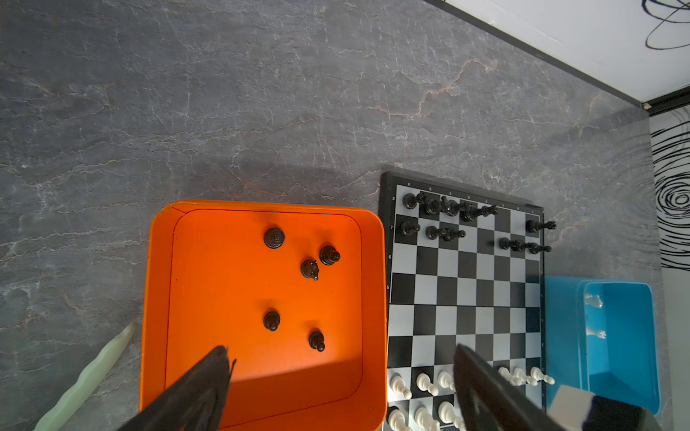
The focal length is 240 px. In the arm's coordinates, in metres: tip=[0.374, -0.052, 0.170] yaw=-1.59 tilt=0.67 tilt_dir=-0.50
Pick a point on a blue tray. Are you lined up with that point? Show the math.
Blue tray: at (559, 335)
Spot straight below the gripper: (285, 292)
Error right in the image ≈ 0.378 m
Error up in the image ≈ -0.075 m
Image right, in the arm's axes = (cos(yaw), sin(yaw)) = (cos(-1.59), sin(-1.59)) = (-0.019, -1.000)
Image up, in the arm's axes = (-sin(yaw), cos(yaw)) = (1.000, -0.019)
Move = error right × image right + error up × image up = 0.378 × (-0.019, -1.000) + (-0.075) × (1.000, -0.019) = (-0.082, -0.377) m
Target = tip + move = (0.374, -0.052) + (-0.082, -0.377) = (0.292, -0.429) m
Distance to move = √((-0.082)² + (-0.377)²) = 0.386 m
Lined up (within 0.02 m)? 0.386 ≥ 0.02, so no
